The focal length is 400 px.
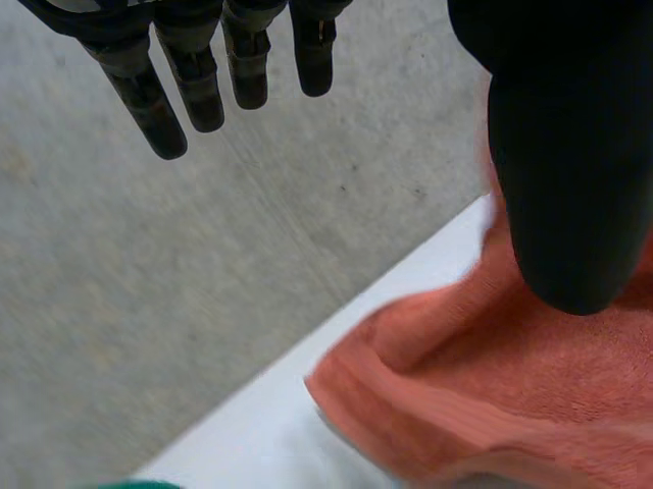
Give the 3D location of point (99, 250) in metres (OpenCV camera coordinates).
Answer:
(-0.295, 0.003, 0.516)

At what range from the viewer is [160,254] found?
0.54 m

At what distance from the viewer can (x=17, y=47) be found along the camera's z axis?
0.49m

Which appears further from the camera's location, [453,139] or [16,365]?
[453,139]

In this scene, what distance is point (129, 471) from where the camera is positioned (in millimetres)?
522

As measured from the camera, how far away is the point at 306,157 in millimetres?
613

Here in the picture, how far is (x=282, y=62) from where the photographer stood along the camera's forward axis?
605 mm

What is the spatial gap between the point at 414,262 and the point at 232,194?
0.960 ft

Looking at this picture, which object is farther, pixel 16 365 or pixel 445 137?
pixel 445 137

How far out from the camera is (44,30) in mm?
498

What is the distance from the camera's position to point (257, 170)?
588 mm

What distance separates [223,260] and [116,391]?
21.9 centimetres

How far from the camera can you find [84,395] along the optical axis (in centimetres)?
50.7

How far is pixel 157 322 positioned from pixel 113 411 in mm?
125

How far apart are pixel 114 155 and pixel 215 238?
16.9cm

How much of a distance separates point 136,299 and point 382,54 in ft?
1.75

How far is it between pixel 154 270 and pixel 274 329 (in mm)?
188

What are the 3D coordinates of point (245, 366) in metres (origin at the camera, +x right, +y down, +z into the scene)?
(-0.118, 0.171, 0.575)

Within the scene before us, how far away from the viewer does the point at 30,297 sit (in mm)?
488

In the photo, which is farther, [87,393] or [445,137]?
[445,137]

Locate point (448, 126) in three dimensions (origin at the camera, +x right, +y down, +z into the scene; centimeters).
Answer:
(21.2, -21.2, 69.9)
